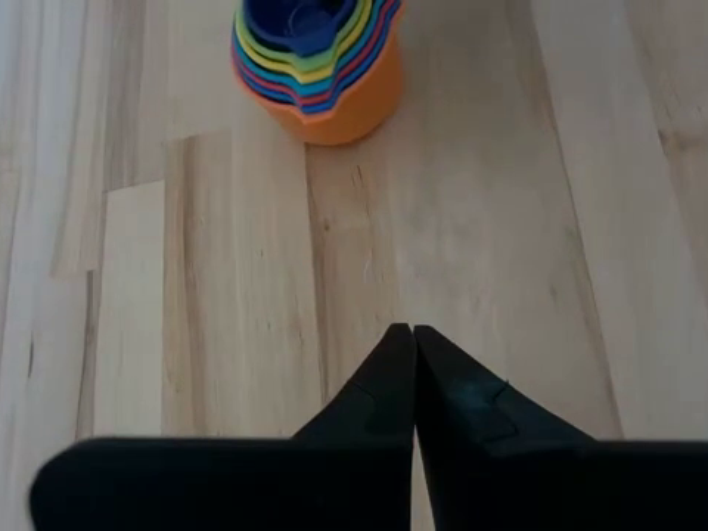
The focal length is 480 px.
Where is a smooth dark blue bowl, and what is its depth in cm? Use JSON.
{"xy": [295, 27], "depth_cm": 22.1}
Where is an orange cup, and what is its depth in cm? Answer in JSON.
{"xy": [338, 126], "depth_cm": 24.2}
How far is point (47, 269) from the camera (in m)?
0.299
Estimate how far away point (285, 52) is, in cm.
21.2
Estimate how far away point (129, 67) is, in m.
0.324
